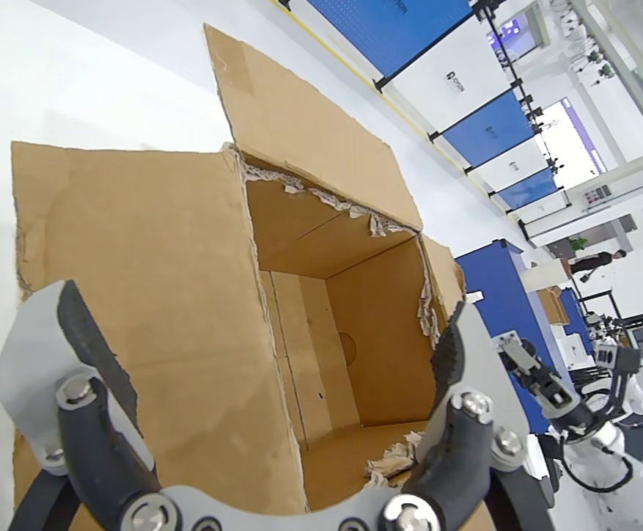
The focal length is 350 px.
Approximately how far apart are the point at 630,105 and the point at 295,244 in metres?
7.505

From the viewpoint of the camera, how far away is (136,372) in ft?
0.474

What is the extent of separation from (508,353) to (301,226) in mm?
398

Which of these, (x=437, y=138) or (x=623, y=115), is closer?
(x=437, y=138)

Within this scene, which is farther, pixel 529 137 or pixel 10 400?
pixel 529 137

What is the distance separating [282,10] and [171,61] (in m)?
1.696

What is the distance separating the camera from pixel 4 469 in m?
0.178

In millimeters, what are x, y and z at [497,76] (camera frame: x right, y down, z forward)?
(1875, -2018, 4029)

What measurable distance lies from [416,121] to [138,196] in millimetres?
4741

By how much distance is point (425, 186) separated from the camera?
12.602 feet

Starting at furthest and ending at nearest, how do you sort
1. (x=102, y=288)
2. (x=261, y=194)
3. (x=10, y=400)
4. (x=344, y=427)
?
(x=344, y=427) → (x=261, y=194) → (x=102, y=288) → (x=10, y=400)

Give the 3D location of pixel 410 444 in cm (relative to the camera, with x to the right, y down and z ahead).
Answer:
(7.4, 14.8, 28.7)

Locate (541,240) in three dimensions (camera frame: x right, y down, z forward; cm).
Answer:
(381.4, -43.4, 649.2)

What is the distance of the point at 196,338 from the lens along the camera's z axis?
0.164m

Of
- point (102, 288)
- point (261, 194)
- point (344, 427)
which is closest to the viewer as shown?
point (102, 288)

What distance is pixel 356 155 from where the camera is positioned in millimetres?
385

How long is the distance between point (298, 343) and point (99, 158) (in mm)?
315

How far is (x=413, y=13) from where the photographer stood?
3.195m

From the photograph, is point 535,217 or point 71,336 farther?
point 535,217

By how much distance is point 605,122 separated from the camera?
18.996 feet

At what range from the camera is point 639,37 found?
226.47 inches

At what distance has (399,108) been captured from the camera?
4145mm

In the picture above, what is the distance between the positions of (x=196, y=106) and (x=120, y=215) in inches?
14.29
